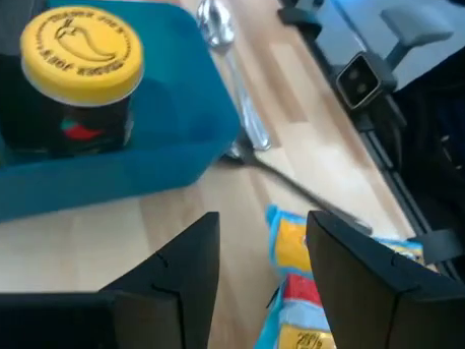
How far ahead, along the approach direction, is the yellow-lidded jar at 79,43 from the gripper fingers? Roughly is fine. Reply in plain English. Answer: The approach-axis offset between the TCP and the yellow-lidded jar at 79,43 is 50 millimeters.
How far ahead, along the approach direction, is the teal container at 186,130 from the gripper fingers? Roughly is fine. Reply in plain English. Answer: The approach-axis offset between the TCP and the teal container at 186,130 is 168 millimeters.
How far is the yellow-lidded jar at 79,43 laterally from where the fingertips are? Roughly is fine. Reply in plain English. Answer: The TCP must translate sideways to align with the yellow-lidded jar at 79,43, by 77 millimeters to the left.
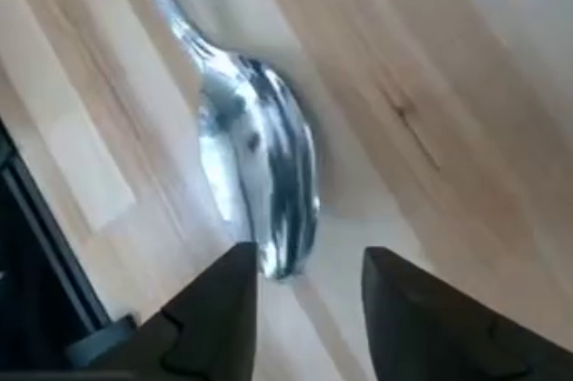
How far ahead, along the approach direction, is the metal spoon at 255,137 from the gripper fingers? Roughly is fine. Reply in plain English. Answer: The approach-axis offset between the TCP and the metal spoon at 255,137 is 32 millimeters.
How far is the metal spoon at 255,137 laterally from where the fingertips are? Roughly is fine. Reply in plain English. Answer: The TCP must translate sideways to align with the metal spoon at 255,137, by 12 millimeters to the left.
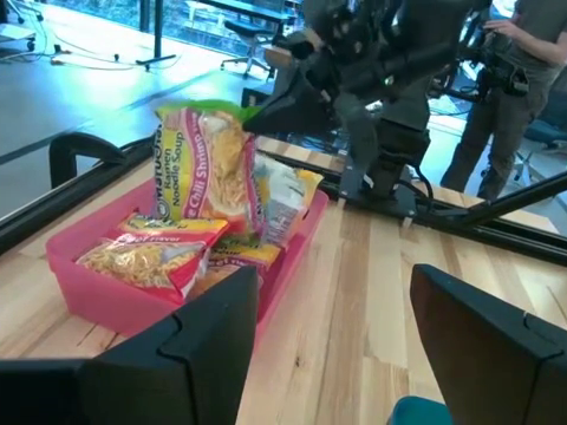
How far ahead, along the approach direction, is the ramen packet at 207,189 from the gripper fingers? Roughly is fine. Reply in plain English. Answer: The approach-axis offset between the TCP and the ramen packet at 207,189 is 248 millimeters.
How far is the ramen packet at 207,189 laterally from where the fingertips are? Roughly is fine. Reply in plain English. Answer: The TCP must translate sideways to align with the ramen packet at 207,189, by 103 millimeters to the left.
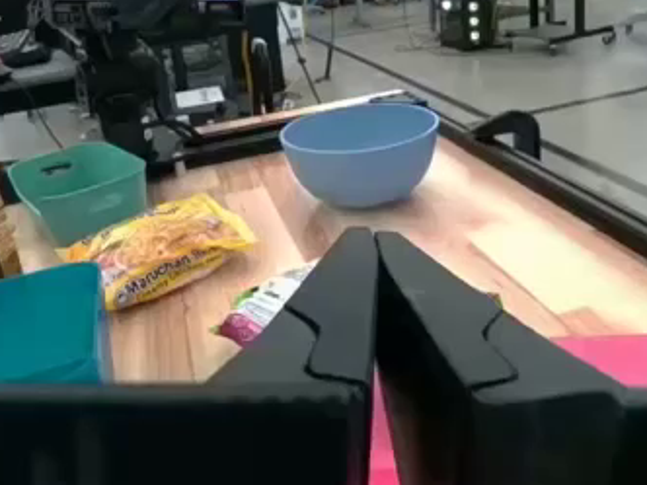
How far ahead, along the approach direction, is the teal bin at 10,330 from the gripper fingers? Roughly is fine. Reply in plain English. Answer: The approach-axis offset between the TCP and the teal bin at 10,330 is 238 millimeters.
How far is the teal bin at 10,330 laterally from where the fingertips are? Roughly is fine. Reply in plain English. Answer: The TCP must translate sideways to align with the teal bin at 10,330, by 204 millimeters to the left.
